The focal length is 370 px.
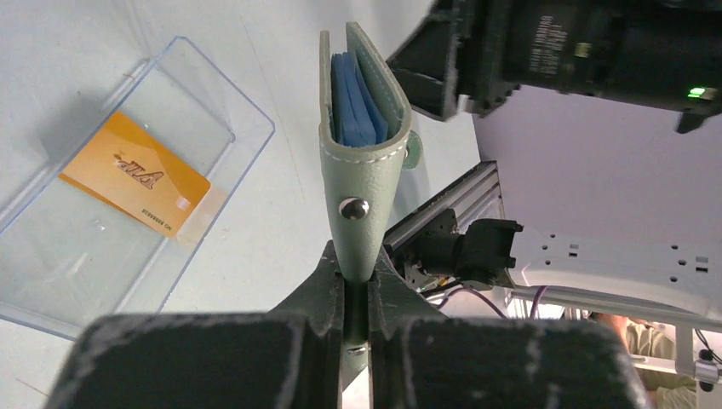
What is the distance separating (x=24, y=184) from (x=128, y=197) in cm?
5.7

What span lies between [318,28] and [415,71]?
222 mm

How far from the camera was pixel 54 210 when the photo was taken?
24.4 centimetres

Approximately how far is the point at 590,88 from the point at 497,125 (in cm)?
55.6

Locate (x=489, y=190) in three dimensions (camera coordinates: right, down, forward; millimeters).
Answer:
(254, -29, 742)

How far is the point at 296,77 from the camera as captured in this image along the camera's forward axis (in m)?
0.394

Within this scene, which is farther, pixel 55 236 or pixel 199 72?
pixel 199 72

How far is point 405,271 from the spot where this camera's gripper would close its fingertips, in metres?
0.380

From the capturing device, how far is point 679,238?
61.5cm

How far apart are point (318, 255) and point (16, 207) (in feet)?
0.843

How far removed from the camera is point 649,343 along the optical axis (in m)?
1.342

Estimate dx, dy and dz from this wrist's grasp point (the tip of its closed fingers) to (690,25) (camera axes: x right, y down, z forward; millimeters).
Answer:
(155, -103, 21)

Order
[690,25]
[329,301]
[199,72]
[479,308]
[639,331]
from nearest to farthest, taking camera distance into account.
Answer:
[329,301] < [690,25] < [199,72] < [479,308] < [639,331]

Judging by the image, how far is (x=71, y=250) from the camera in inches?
9.86

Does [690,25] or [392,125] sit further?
[690,25]

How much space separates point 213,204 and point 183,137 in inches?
2.45

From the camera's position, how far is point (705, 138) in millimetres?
543

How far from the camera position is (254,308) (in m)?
0.355

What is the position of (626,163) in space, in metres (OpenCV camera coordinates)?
(0.449, -0.071, 0.621)

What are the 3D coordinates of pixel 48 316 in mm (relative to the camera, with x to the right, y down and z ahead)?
(-209, 74, 241)

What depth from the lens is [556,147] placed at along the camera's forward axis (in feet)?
2.235

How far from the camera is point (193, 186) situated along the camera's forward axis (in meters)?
0.294

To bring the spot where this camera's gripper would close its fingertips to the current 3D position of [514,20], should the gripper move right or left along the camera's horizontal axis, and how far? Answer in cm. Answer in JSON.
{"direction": "right", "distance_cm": 8.7}

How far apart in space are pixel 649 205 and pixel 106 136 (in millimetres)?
768

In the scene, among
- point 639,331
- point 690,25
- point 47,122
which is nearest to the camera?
point 690,25

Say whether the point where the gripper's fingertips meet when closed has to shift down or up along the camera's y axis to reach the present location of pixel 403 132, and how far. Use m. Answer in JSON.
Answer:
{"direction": "up", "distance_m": 0.035}

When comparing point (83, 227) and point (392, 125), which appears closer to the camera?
point (392, 125)
